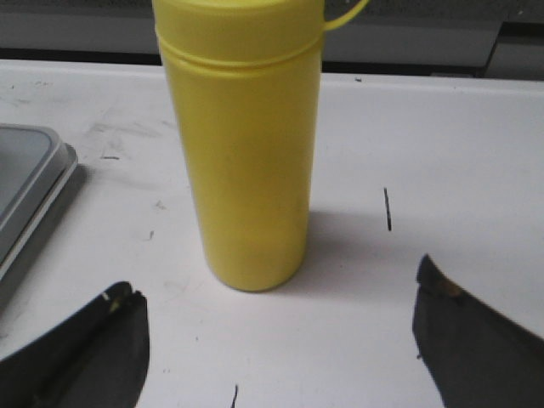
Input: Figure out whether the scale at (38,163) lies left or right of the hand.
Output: left
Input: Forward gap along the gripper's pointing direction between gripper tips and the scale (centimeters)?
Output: about 15.6 centimeters
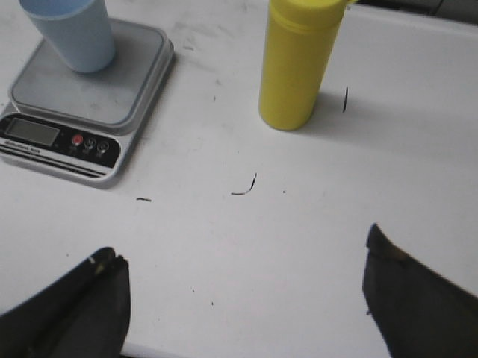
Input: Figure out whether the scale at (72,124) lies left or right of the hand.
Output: left
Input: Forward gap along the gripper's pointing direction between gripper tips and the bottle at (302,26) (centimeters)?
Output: about 20.8 centimeters
